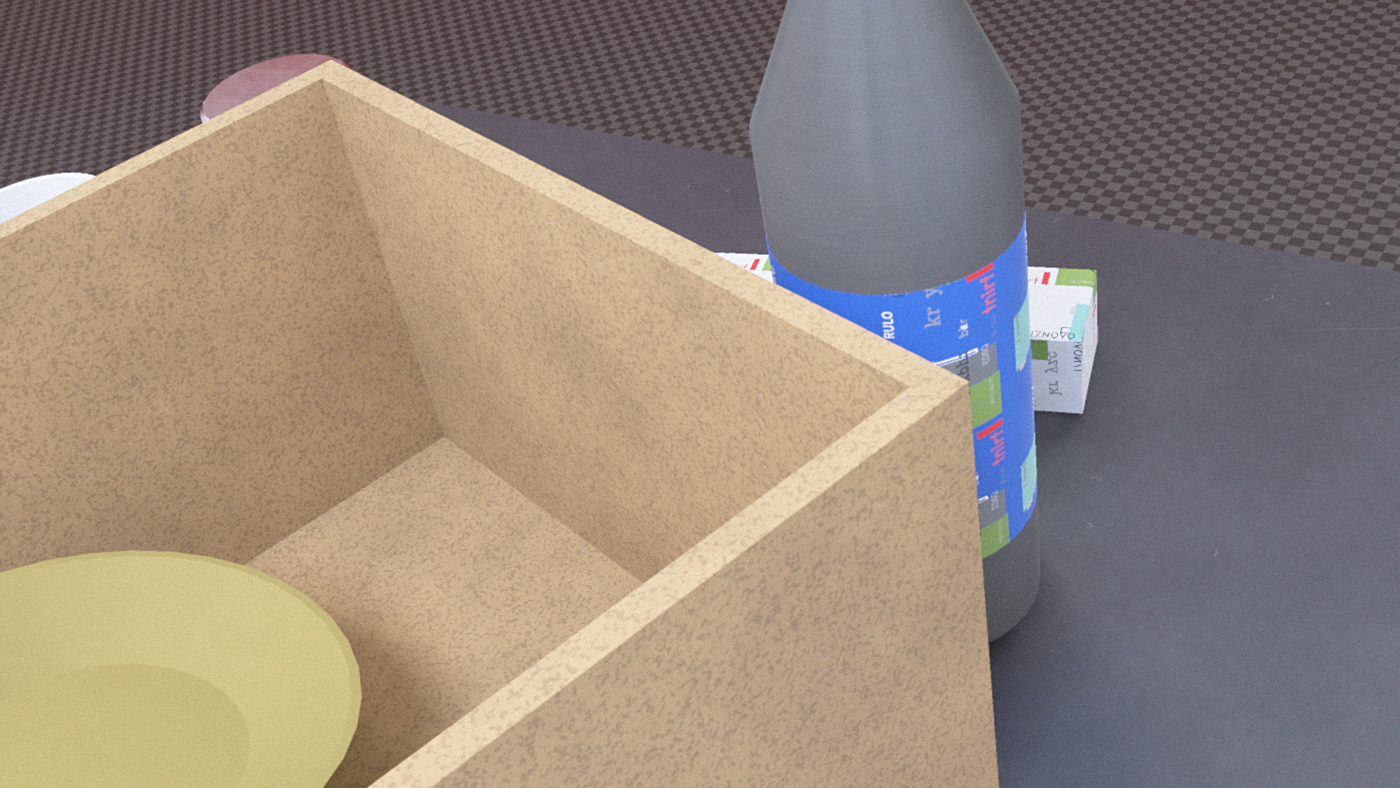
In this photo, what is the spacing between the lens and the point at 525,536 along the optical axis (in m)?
0.615

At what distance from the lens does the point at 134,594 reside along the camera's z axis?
53.3 cm

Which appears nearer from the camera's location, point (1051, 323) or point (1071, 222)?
point (1051, 323)

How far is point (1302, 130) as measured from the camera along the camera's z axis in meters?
1.928

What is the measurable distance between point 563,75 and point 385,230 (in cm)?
179.9

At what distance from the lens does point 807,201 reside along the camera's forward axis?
439 millimetres

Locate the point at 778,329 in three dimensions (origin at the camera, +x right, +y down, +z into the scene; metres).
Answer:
(0.020, -0.017, 0.418)

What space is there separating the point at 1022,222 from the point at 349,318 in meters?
0.273

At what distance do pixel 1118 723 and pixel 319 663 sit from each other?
0.251 metres

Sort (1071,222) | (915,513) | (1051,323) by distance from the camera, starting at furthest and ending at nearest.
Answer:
(1071,222), (1051,323), (915,513)

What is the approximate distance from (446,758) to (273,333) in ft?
1.022

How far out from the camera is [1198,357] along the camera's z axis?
2.092 ft

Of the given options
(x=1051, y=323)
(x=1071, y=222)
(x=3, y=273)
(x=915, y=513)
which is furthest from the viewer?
(x=1071, y=222)

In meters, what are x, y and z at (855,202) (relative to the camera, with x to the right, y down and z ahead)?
(0.041, -0.051, 0.431)

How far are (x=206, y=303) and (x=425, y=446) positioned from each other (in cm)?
12.4

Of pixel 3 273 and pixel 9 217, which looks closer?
pixel 3 273

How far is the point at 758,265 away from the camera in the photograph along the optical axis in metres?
0.672

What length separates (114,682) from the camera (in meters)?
0.514

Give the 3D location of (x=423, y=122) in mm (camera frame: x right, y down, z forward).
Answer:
(-91, -89, 530)

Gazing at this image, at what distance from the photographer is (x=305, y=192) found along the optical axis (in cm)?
58.2

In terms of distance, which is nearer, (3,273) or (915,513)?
(915,513)

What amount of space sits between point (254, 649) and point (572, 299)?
0.504 ft

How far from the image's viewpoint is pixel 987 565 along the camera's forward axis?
520mm
